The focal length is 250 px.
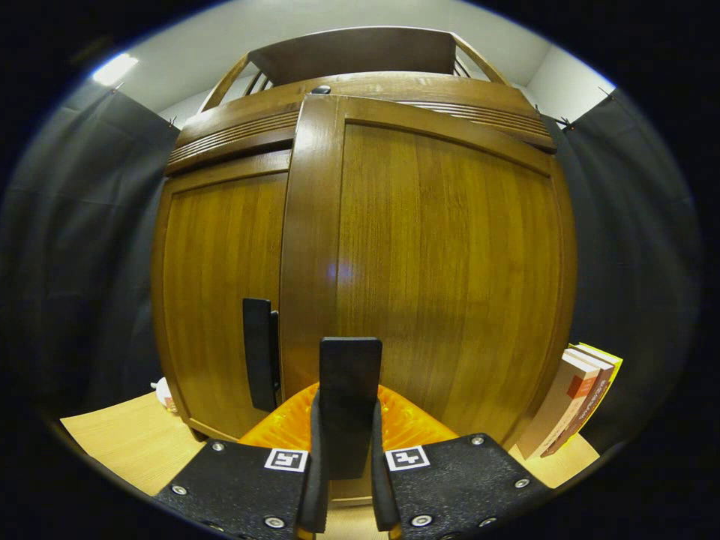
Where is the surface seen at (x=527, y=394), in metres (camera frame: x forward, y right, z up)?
(0.175, 0.182, -0.146)

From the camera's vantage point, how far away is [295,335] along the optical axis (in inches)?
5.70

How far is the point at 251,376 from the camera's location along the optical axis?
216 mm

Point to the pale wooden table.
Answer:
(116, 435)

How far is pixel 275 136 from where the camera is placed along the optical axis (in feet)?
0.81

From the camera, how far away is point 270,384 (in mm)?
214

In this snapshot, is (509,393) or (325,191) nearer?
(325,191)

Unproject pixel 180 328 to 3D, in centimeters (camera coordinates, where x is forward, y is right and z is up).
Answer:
(27.4, -26.6, -9.9)

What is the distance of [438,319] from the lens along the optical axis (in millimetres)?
166

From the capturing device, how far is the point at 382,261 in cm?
16.2

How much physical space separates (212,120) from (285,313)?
16.07 inches

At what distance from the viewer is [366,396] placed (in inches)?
4.11

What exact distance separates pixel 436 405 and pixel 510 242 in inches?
6.52

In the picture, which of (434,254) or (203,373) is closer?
(434,254)

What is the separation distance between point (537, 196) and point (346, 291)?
8.00 inches

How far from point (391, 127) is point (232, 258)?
234 millimetres

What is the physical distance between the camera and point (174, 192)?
0.918ft

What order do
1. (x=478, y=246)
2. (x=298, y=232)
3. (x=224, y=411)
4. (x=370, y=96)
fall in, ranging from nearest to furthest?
(x=298, y=232)
(x=478, y=246)
(x=370, y=96)
(x=224, y=411)

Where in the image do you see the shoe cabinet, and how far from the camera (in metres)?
(221, 278), 0.261 metres
